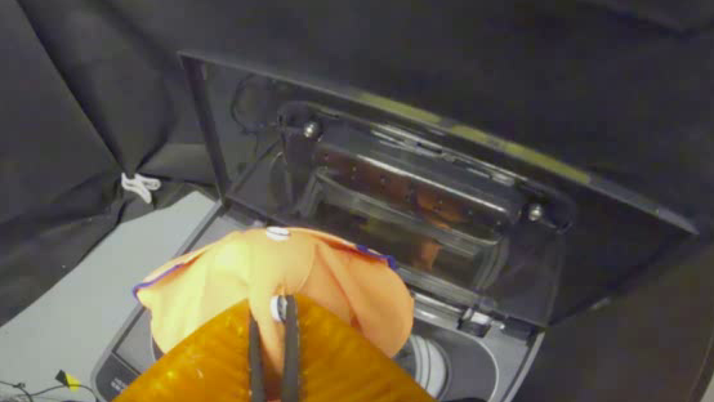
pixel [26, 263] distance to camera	102 cm.
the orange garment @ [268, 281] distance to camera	14 cm.
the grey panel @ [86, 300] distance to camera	105 cm.
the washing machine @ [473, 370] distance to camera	35 cm.
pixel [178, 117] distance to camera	98 cm.
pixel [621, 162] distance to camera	59 cm.
